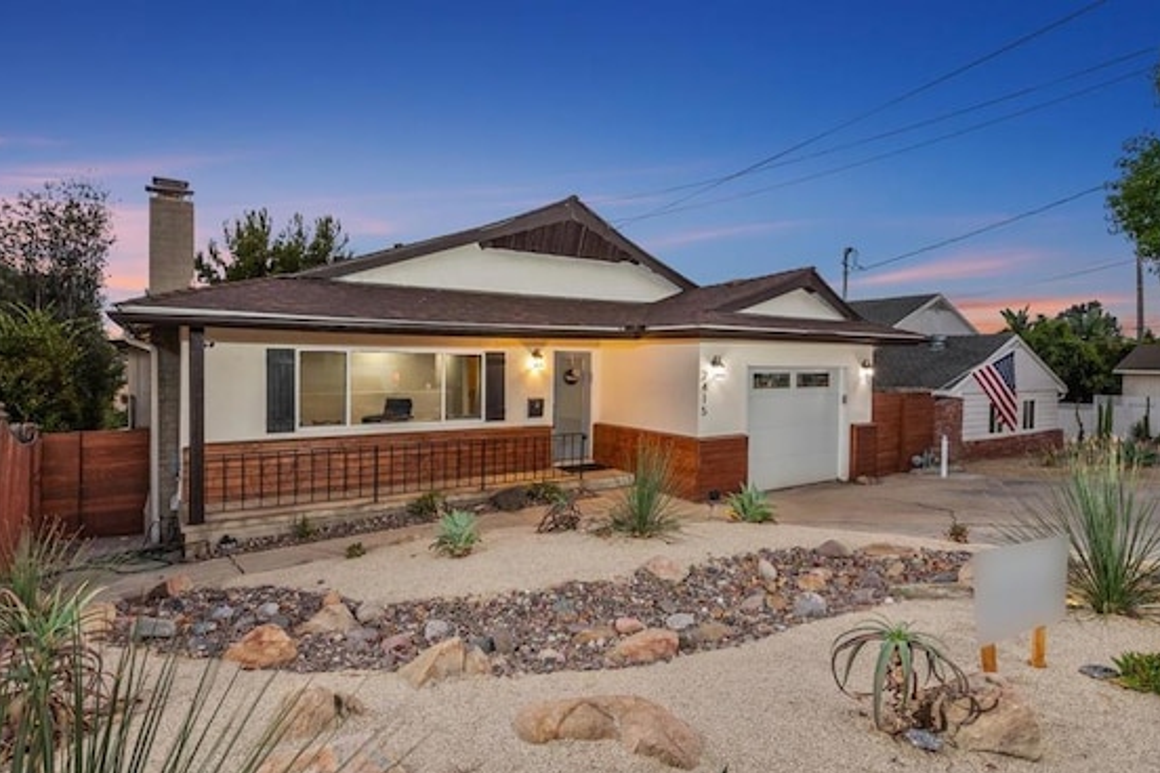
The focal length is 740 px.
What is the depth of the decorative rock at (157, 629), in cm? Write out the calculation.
Edge pixels: (131, 629), (178, 627)
Real span ≈ 36.4 cm
Span in the image = √((178 - 131)² + (629 - 627)²) = 47 px
Distance from the camera = focal length × real span / span in the image = 740 × 36.4 / 47 = 573.1 cm
